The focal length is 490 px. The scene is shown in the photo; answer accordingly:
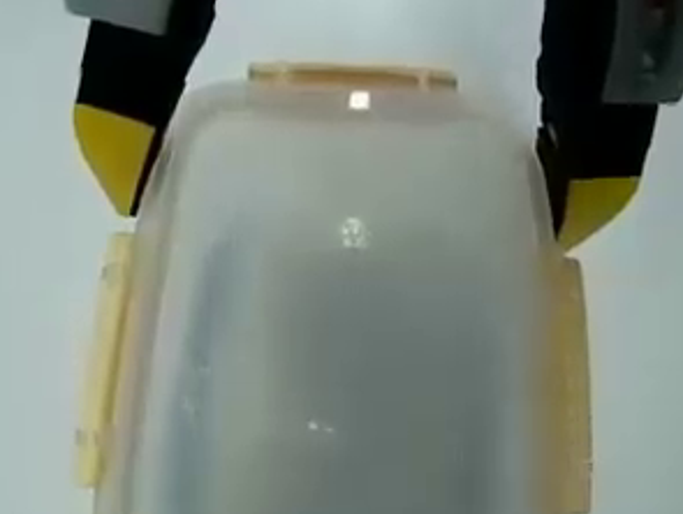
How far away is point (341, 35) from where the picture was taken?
251mm

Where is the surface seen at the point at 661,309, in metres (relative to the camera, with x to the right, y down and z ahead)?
(0.145, 0.017, 0.188)

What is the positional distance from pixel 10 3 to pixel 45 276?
0.28 metres

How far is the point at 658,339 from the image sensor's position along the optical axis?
0.18 meters

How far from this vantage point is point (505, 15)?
10.53 inches

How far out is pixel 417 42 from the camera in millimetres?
250

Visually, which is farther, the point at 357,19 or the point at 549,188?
the point at 357,19

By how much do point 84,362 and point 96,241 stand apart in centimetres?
5.4

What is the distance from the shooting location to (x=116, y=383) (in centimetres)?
11.0

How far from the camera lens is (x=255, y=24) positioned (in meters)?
0.26

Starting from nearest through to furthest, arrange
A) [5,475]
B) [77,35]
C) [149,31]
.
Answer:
[149,31]
[5,475]
[77,35]

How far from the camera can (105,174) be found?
4.14 inches

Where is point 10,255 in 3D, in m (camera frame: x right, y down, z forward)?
(-0.156, -0.007, 0.196)

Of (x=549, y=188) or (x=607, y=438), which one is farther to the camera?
(x=607, y=438)

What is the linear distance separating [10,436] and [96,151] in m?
0.14

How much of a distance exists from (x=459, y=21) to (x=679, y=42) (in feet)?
0.70

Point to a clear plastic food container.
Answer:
[329, 420]

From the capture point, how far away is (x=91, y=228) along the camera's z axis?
20.0 centimetres
